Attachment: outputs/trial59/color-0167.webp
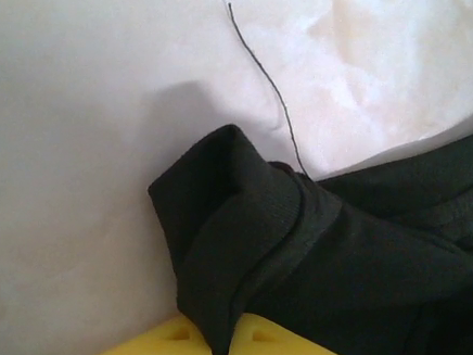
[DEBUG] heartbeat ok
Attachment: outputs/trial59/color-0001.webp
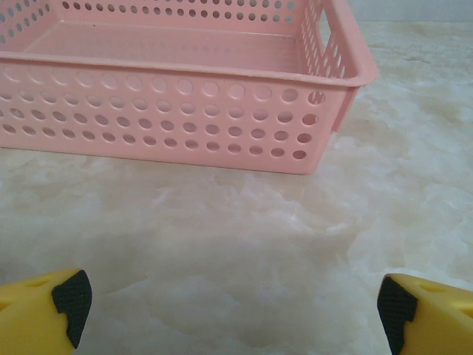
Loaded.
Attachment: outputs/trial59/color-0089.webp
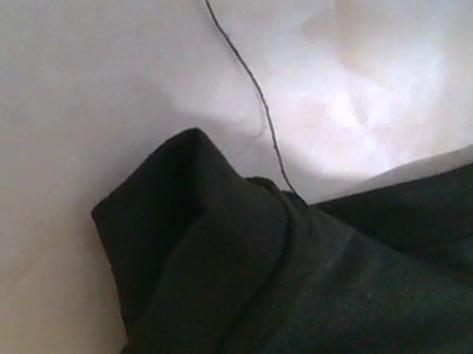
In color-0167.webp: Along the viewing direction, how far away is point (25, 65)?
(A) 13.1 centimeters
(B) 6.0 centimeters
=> B
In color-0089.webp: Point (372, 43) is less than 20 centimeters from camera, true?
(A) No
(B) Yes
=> B
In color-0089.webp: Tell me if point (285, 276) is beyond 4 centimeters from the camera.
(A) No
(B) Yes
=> B
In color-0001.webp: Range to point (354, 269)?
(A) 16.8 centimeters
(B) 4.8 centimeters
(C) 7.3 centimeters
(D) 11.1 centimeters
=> A
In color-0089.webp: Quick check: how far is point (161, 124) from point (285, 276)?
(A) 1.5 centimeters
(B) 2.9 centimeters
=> B
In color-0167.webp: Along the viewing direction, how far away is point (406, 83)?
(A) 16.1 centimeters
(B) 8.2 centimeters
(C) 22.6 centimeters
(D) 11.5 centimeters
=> D
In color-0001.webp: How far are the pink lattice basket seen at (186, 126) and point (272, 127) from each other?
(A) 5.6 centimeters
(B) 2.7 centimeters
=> A
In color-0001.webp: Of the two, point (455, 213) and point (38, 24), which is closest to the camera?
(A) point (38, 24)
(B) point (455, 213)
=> B
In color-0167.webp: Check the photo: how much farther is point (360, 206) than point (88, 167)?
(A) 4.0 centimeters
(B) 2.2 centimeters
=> A
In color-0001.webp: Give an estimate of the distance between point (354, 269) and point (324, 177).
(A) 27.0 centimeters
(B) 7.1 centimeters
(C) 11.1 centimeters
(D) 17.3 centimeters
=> B
